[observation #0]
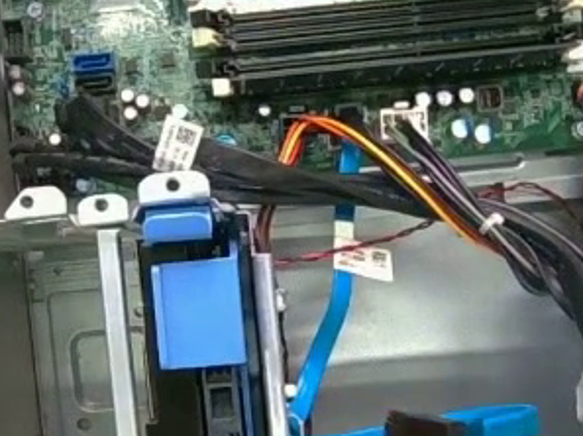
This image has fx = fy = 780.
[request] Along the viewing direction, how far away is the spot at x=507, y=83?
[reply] Around 13.4 inches.
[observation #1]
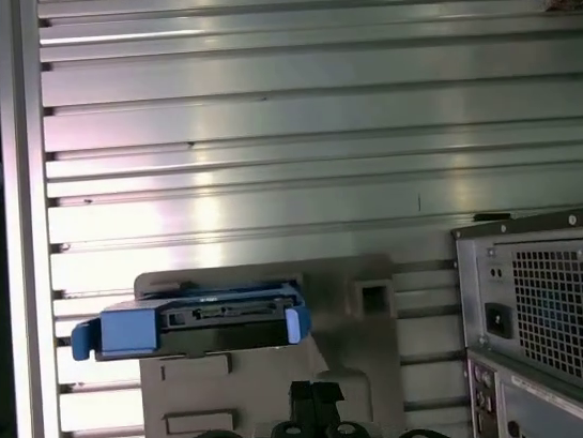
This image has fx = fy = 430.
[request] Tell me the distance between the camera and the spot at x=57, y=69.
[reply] Around 14.9 inches.
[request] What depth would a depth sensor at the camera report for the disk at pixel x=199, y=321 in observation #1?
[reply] Around 8.1 inches.
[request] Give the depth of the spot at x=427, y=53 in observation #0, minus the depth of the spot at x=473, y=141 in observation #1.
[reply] -2.0 inches.
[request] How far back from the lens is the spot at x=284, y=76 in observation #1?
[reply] Around 15.0 inches.
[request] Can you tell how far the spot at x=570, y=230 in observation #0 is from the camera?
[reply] Around 13.6 inches.
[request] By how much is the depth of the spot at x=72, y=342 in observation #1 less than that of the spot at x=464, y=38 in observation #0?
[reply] 5.7 inches.
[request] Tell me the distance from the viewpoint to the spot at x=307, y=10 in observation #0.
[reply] Around 13.0 inches.
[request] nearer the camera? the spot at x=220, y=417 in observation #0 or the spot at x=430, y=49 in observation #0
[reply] The spot at x=220, y=417 in observation #0.
